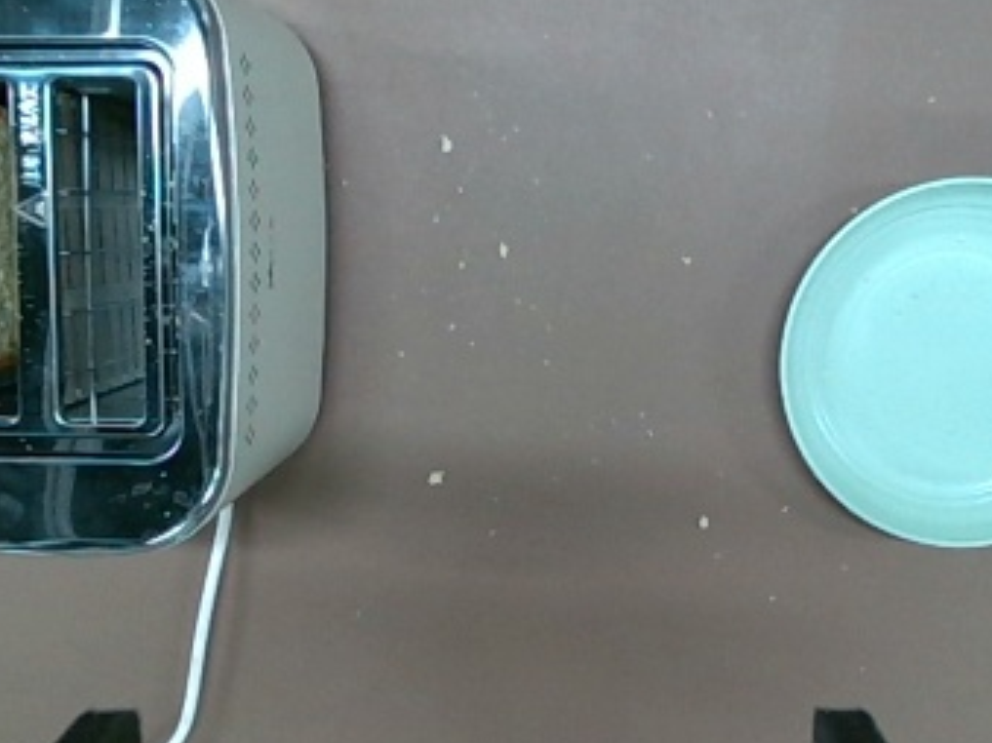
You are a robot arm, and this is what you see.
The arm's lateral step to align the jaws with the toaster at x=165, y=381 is 5.6 in to the left.
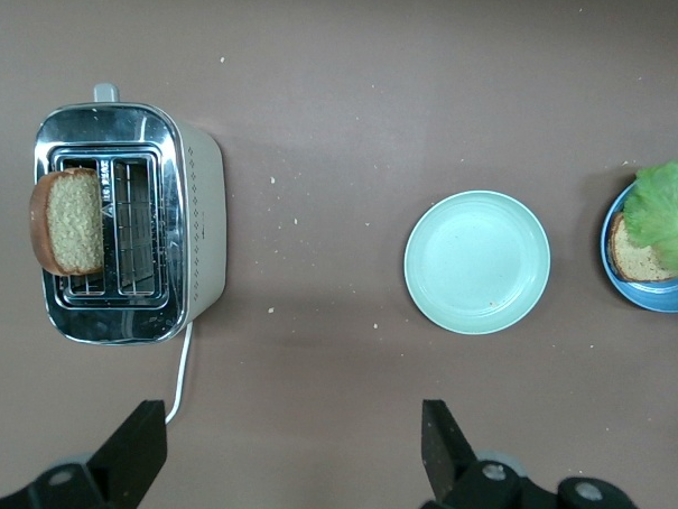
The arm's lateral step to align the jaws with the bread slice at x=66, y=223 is 9.2 in to the left.
